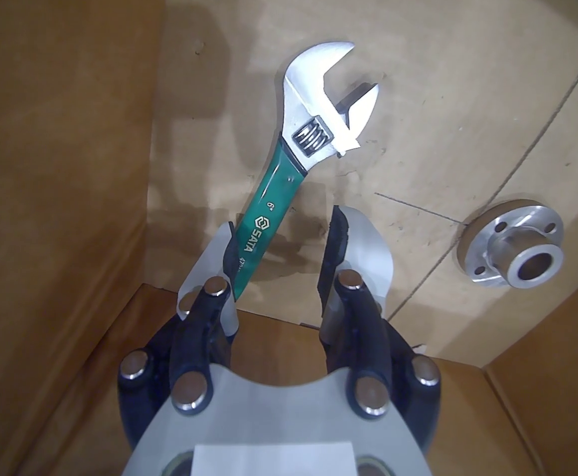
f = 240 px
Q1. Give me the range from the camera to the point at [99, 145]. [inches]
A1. It's about 2.9 in away.

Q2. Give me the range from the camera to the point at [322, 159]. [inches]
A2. It's about 4.3 in away.

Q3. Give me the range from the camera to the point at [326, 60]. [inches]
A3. It's about 3.4 in away.

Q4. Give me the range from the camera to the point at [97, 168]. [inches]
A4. It's about 3.1 in away.

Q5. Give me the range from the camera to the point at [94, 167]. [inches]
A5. It's about 3.0 in away.

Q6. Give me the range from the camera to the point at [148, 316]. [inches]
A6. It's about 5.6 in away.

